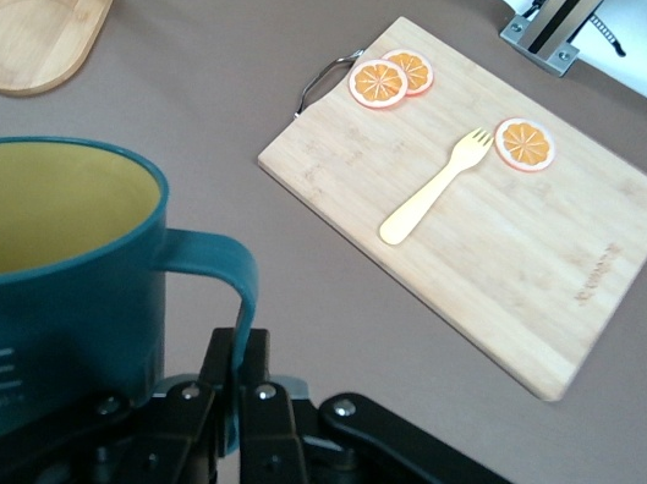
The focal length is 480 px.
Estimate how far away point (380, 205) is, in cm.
44.2
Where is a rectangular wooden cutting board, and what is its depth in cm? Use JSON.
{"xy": [525, 258], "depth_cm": 42.4}
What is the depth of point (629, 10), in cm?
56.0
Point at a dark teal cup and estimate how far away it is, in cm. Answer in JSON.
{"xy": [25, 251], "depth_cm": 16.3}
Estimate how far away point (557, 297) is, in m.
0.411
